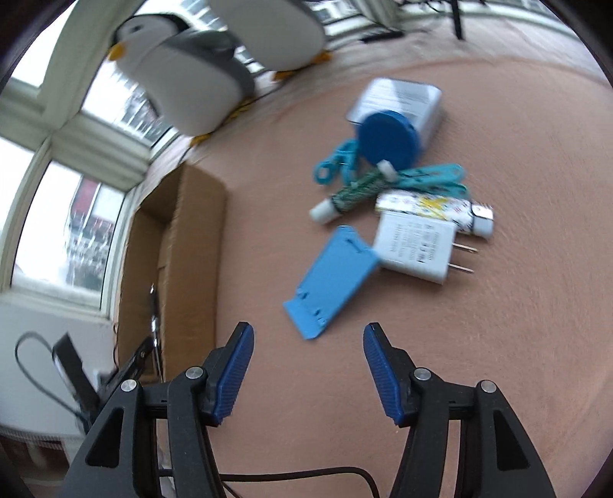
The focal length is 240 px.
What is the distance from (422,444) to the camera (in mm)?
43

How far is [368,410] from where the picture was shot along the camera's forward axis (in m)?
0.134

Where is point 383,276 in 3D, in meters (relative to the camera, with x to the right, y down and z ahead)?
(0.051, 0.007, 0.153)

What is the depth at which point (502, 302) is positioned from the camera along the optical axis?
10.8cm

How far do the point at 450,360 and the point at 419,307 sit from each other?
0.040 metres

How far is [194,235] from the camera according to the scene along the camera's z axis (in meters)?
0.210

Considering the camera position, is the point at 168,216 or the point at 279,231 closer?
the point at 279,231

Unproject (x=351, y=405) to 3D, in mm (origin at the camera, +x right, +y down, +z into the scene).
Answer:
(30, 97, 141)

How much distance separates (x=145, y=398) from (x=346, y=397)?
0.128 metres

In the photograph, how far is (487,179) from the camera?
12.5cm

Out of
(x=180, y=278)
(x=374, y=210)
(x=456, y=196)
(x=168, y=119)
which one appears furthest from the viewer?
(x=168, y=119)

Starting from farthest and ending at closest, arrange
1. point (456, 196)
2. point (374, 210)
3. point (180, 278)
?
point (180, 278) > point (374, 210) > point (456, 196)

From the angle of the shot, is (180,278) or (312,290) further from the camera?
(180,278)

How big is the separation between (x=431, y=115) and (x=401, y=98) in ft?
0.106

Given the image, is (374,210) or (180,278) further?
(180,278)

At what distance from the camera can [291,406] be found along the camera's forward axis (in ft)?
0.534

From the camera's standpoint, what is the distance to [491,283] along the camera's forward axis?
11.4 cm

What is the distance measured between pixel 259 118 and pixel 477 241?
308 mm

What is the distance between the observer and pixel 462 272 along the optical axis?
0.126 m

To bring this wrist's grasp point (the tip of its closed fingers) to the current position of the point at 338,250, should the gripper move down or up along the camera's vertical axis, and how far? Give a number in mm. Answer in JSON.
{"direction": "up", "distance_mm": 46}

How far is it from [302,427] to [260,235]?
174 millimetres

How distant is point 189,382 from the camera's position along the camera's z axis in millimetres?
67

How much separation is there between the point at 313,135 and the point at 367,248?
5.98 inches

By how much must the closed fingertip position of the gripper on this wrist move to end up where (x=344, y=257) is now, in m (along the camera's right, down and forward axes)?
(0.021, -0.042, 0.017)

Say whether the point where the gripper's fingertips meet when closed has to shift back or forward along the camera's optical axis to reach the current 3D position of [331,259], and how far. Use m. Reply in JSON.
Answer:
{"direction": "forward", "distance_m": 0.024}

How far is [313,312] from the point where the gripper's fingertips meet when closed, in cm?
3.7

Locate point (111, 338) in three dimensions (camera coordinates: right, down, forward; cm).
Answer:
(-49.0, 18.1, 41.7)
